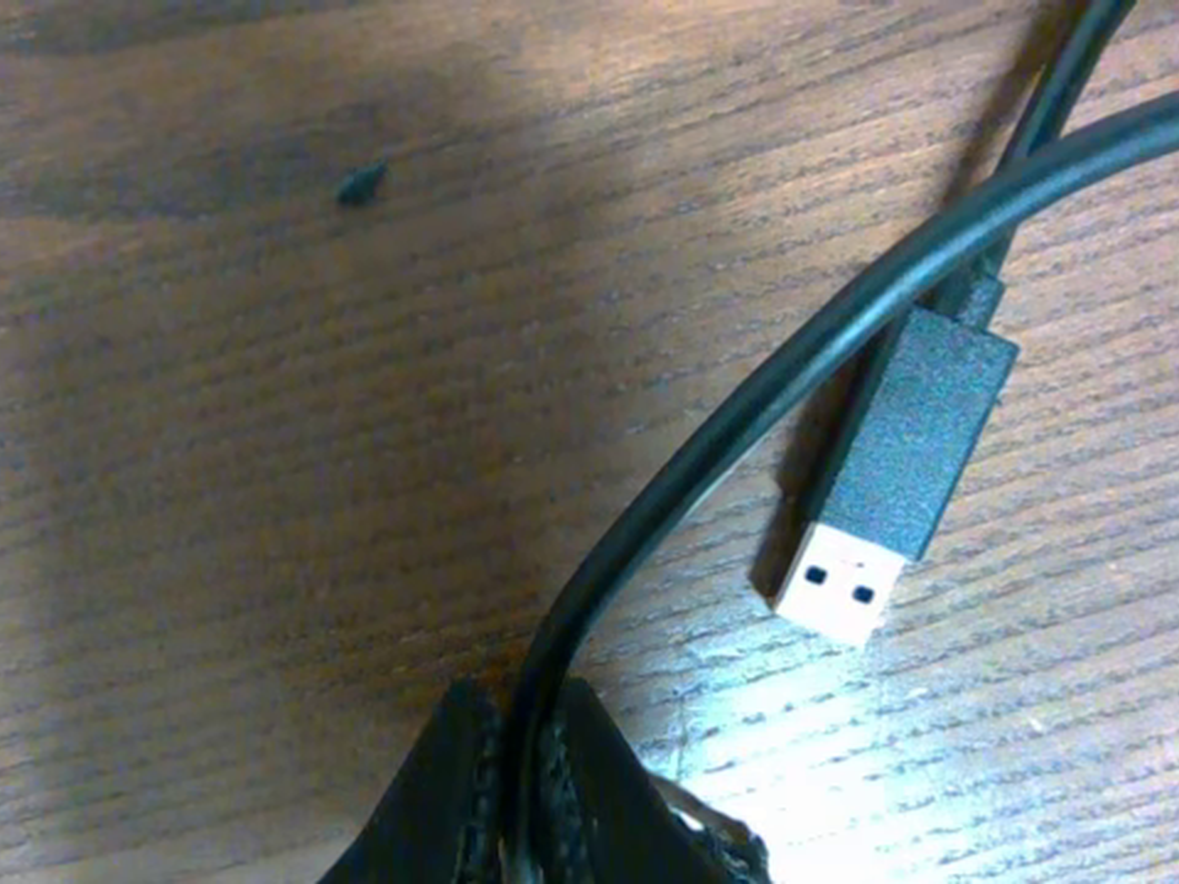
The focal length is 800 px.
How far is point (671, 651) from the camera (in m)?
0.099
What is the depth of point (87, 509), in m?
0.094
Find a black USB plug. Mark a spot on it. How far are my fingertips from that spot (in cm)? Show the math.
Where the fingertips would meet: pixel (508, 724), depth ~ 9.5 cm
Black USB plug: pixel (934, 372), depth ~ 9.0 cm
Forward = object depth - fingertip depth = 9.0 - 9.5 = -0.5 cm
Right of the fingertips ~ 4.8 cm
Down from the fingertips ~ -4.2 cm
Distance = sqrt(forward**2 + right**2 + down**2) = sqrt((-0.5)**2 + 4.8**2 + (-4.2)**2) = 6.4 cm
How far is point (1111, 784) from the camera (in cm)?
10.4
